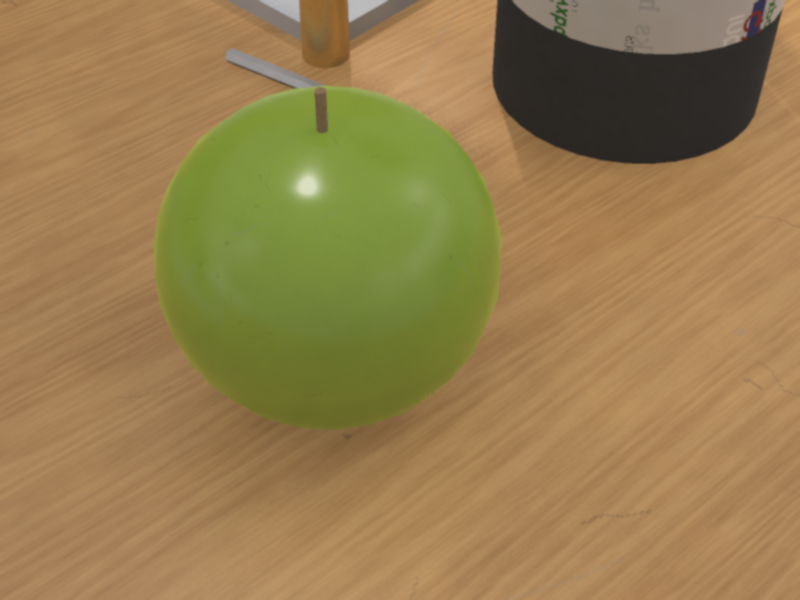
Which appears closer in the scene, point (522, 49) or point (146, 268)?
point (146, 268)

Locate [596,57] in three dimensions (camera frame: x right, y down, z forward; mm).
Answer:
(57, -70, 350)

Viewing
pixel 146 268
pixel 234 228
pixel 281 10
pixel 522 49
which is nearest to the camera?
pixel 234 228

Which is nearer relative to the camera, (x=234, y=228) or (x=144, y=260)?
(x=234, y=228)

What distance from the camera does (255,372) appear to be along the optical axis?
10.23 inches

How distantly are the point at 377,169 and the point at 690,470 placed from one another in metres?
0.11

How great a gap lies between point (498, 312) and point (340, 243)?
0.09 m

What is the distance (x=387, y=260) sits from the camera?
0.821 ft

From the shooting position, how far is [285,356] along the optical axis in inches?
10.01

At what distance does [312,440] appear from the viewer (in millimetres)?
297

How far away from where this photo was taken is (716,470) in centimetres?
29.1

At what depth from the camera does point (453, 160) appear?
269 mm

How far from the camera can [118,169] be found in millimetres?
370

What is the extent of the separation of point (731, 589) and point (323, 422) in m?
0.10

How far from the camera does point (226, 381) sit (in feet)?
0.88

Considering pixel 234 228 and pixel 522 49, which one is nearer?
pixel 234 228

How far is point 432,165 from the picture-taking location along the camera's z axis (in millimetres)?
262

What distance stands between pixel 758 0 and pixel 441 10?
0.13 metres

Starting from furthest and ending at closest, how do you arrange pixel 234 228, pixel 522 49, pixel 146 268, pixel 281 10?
pixel 281 10, pixel 522 49, pixel 146 268, pixel 234 228

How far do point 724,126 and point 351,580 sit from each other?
0.19 metres

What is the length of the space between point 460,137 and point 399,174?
13.0 cm

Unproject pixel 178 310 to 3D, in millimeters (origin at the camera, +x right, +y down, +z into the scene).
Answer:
(-49, 2, 266)

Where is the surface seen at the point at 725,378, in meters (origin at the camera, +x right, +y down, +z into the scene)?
(0.084, 0.020, 0.311)
